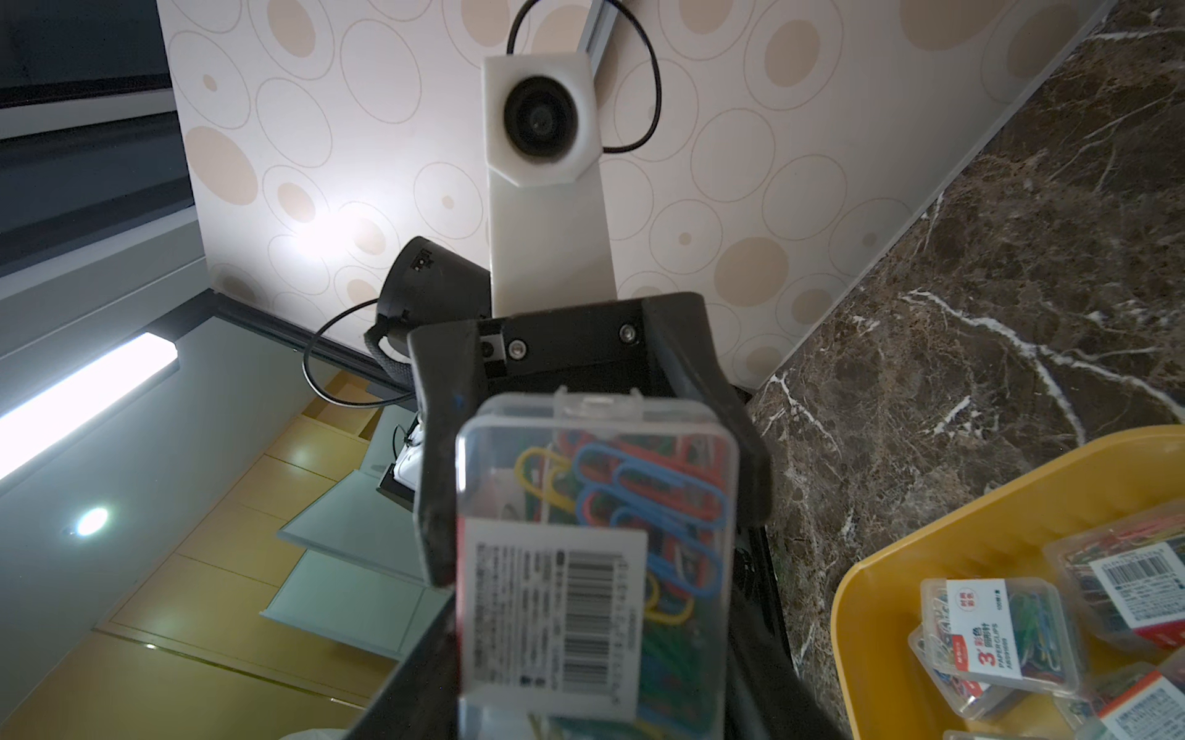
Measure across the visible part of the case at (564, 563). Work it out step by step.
Actual size ≈ 4.7 cm
Edge pixels: (458, 563), (731, 563)
Apparent size = 731 − 458 = 273 px
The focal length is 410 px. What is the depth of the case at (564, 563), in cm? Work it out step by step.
Depth = focal length × actual size / apparent size = 410 × 4.7 / 273 = 7.1 cm
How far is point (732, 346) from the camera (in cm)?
69.1
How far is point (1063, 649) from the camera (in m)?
0.22
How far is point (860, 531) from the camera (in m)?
0.40
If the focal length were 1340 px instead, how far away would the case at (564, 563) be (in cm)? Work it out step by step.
Depth = focal length × actual size / apparent size = 1340 × 4.7 / 273 = 23.1 cm
